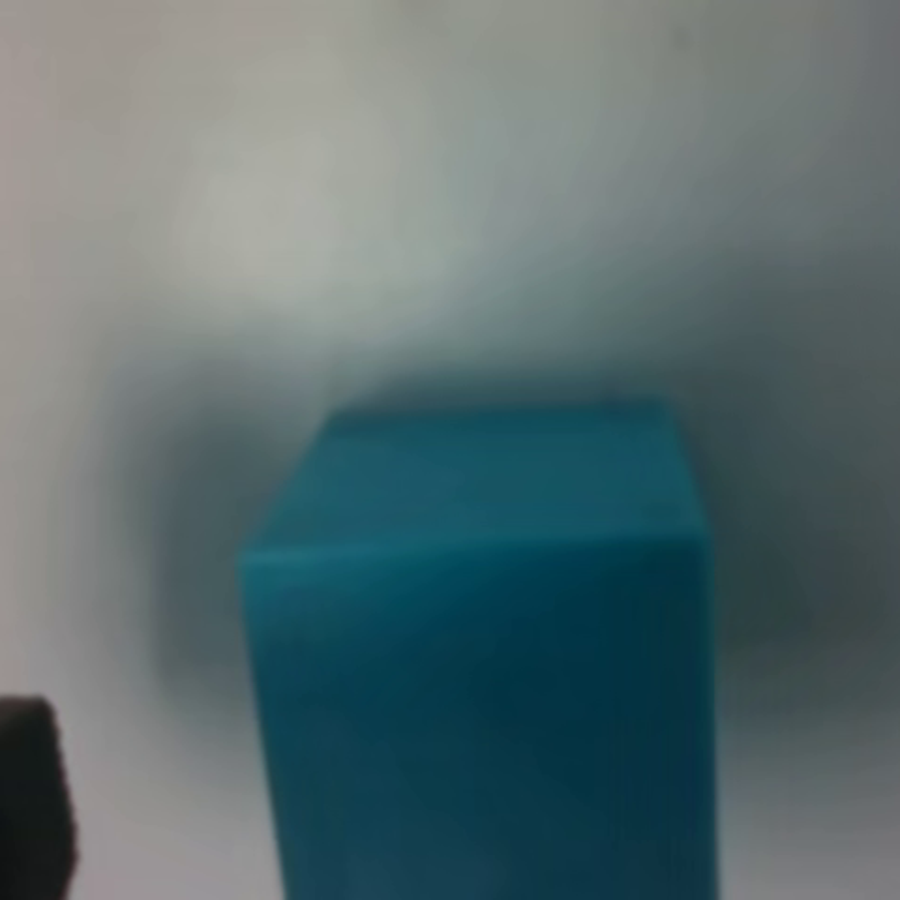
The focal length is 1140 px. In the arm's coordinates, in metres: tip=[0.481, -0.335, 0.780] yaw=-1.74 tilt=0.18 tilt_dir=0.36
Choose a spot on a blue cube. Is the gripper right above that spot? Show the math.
Blue cube: pixel (484, 657)
Going straight down, the gripper lands at: (502, 735)
Offset right in the image ≈ -0.002 m
Offset up in the image ≈ 0.016 m
Image right, in the arm's axes = (cos(yaw), sin(yaw)) = (cos(-1.74), sin(-1.74)) = (-0.168, -0.986)
Image up, in the arm's axes = (-sin(yaw), cos(yaw)) = (0.986, -0.168)
Move = offset right × image right + offset up × image up = -0.002 × (-0.168, -0.986) + 0.016 × (0.986, -0.168) = (0.016, -0.001) m
Target = tip + move = (0.481, -0.335) + (0.016, -0.001) = (0.497, -0.336) m
Length of the move = √(0.016² + (-0.001)²) = 0.016 m
Lined up (within 0.02 m)? 0.016 < 0.02, so yes
